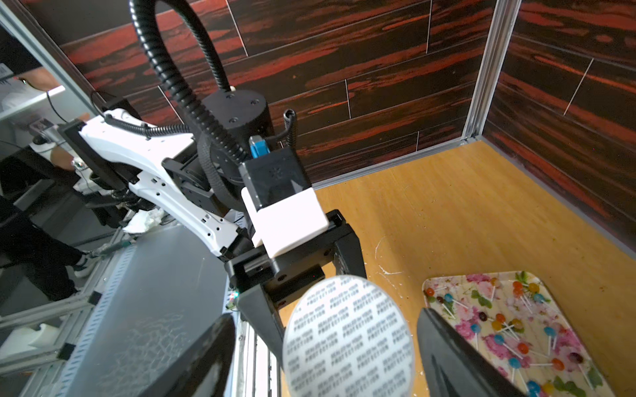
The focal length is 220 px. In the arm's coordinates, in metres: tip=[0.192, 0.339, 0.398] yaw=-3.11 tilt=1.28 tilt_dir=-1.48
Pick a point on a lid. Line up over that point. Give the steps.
Lid: pixel (347, 336)
Where the gripper would land: (323, 323)
Gap right in the image ≈ 0.010 m
Gap up in the image ≈ -0.005 m
Image right, in the arm's axes = (cos(yaw), sin(yaw)) = (cos(-3.11), sin(-3.11)) = (-1.000, -0.032)
Image up, in the arm's axes = (-sin(yaw), cos(yaw)) = (0.032, -1.000)
Move = gap right · image right + gap up · image up = 0.010 · (-1.000, -0.032) + (-0.005) · (0.032, -1.000) = (-0.010, 0.005) m
New position = tip + move = (0.192, 0.339) + (-0.010, 0.005) = (0.182, 0.344) m
Length of the move = √((-0.010)² + 0.005²) = 0.011 m
Lined up before the move (within 0.02 m)? 0.011 < 0.02, so yes
